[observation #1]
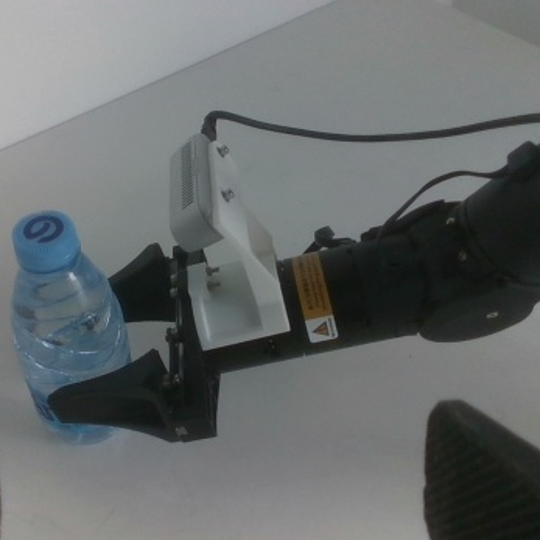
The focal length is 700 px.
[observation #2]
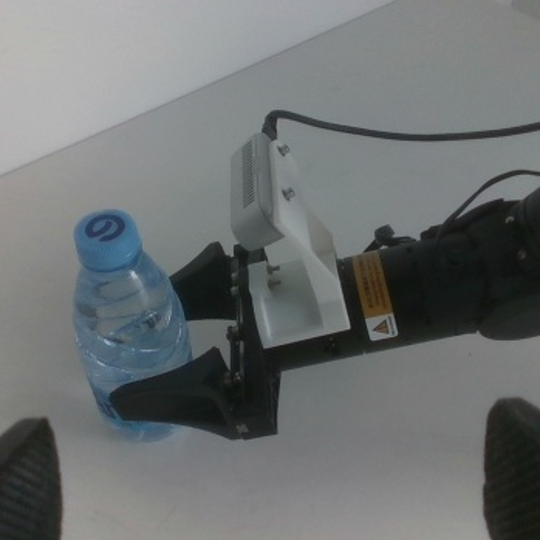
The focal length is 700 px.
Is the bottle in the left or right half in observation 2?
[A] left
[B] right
[A] left

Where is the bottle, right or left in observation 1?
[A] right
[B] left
[B] left

